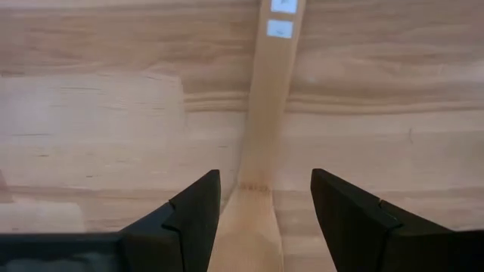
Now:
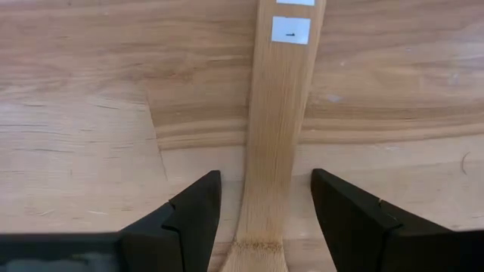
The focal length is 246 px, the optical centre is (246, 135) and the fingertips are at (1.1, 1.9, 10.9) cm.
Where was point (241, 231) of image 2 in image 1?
[240, 176]
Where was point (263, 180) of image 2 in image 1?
[258, 140]
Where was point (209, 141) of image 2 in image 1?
[221, 107]
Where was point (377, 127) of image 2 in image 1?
[343, 102]
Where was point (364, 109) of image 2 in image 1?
[333, 88]
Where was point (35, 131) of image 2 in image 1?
[104, 91]
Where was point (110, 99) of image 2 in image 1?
[156, 73]
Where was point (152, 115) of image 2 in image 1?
[183, 86]
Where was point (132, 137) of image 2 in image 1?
[167, 101]
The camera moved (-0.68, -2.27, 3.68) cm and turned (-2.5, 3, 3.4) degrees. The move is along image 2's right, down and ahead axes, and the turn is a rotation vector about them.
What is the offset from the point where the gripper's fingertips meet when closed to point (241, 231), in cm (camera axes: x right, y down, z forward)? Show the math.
Match in image 1: (240, 176)
Lens distortion: small
Without the rotation = (240, 176) rotated by (2.5, -3, -3.4) degrees = (229, 166)
Shift in y = 166 - 231 = -65 px
Pixels from centre = 166 - 135 = 31 px
Depth = (focal length * move down - pixels from centre * move ahead) / shift = (246 * (-2.27) - 31 * 3.68) / (-65) = (-558.42 - 114.08) / (-65) = -672.5 / (-65) = 10.3 cm
Right of the camera = (x - centre x) * depth / focal length = (241 - 246) * 10.3 / 246 = -0.2 cm
Down from the camera = (y - centre y) * depth / focal length = (231 - 135) * 10.3 / 246 = 4.0 cm
Offset = (right, down, depth) - fingertips = (-0.2, 4.0, 10.3) - (1.1, 1.9, 10.9) = (-1.3, 2.1, -0.6) cm
Is that point where the fingertips would close? no
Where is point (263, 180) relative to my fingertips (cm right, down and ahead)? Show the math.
Match in image 1: (258, 140)
Lens distortion: small
Without the rotation = (258, 140) rotated by (2.5, -3, -3.4) degrees = (245, 129)
Shift in y = 129 - 180 = -51 px
Pixels from centre = 129 - 135 = -6 px
Depth = (focal length * move down - pixels from centre * move ahead) / shift = (246 * (-2.27) - (-6) * 3.68) / (-51) = (-558.42 - (-22.08)) / (-51) = -536.34 / (-51) = 10.5 cm
Right of the camera = (x - centre x) * depth / focal length = (263 - 246) * 10.5 / 246 = 0.7 cm
Down from the camera = (y - centre y) * depth / focal length = (180 - 135) * 10.5 / 246 = 1.9 cm
Offset = (right, down, depth) - fingertips = (0.7, 1.9, 10.5) - (1.1, 1.9, 10.9) = (-0.4, 0.0, -0.4) cm
Is that point where the fingertips would close? yes
